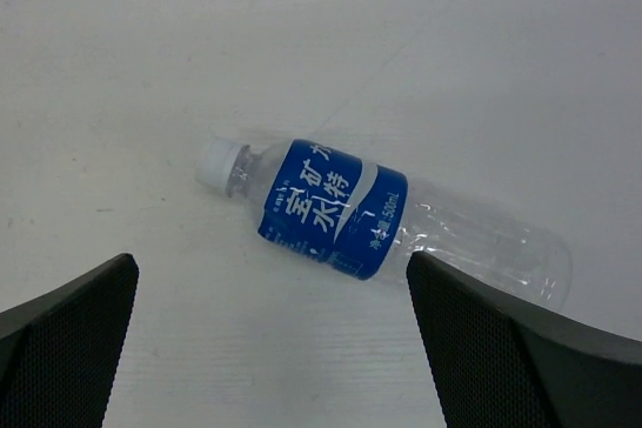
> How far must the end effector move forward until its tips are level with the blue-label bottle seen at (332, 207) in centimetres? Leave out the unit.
6.6
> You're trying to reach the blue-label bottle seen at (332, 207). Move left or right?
right
